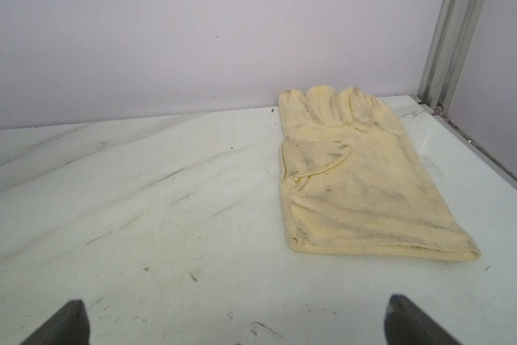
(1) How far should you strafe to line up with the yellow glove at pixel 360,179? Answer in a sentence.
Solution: The lateral move that lines the hand up with the yellow glove at pixel 360,179 is 0.115m to the right.
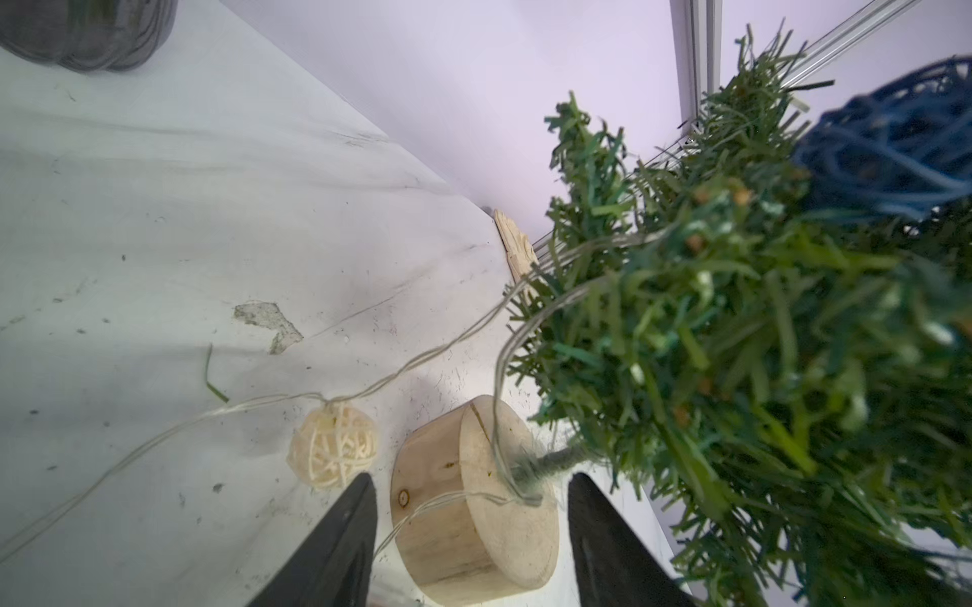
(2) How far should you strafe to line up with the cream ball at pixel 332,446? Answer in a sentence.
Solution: The lateral move that lines the hand up with the cream ball at pixel 332,446 is 0.053m to the left.
